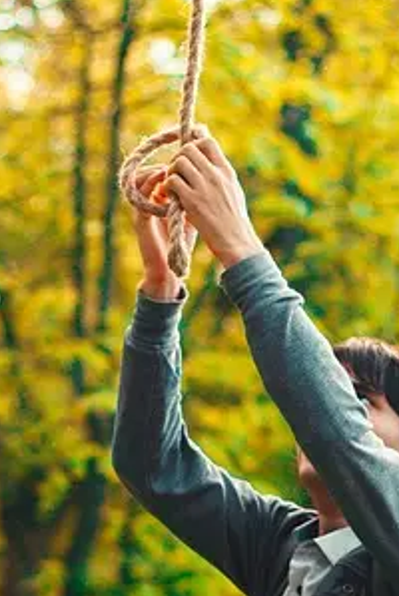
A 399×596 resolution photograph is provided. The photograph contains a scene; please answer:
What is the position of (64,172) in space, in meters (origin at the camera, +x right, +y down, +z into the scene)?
(-1.02, -0.95, 15.25)

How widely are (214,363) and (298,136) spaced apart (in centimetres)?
180

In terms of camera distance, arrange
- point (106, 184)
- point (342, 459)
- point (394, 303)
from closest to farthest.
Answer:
point (342, 459)
point (394, 303)
point (106, 184)

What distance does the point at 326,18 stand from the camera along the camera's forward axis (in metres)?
14.4

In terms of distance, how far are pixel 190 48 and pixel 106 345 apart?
1115 centimetres

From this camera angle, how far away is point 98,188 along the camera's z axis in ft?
53.5

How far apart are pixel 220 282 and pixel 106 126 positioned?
12855 mm

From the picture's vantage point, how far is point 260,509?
3.29 m

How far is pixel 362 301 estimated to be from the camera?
13.7 meters

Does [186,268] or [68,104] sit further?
[68,104]

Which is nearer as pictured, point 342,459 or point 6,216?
point 342,459

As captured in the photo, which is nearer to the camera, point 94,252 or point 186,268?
point 186,268

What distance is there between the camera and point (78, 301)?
50.8 ft

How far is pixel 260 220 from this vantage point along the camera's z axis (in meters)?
14.2

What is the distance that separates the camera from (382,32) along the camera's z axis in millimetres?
13633

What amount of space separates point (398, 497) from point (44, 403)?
13.0 m

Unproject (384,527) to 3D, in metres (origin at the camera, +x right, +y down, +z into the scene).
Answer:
(0.26, 0.32, 2.75)

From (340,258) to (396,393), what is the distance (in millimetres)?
10755

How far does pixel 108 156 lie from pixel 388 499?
42.0ft

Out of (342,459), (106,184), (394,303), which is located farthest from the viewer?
(106,184)

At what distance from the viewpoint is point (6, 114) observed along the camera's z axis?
17688mm

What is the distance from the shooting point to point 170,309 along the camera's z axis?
10.5ft

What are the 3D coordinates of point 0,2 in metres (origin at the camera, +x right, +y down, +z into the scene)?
(-1.57, -2.33, 15.94)
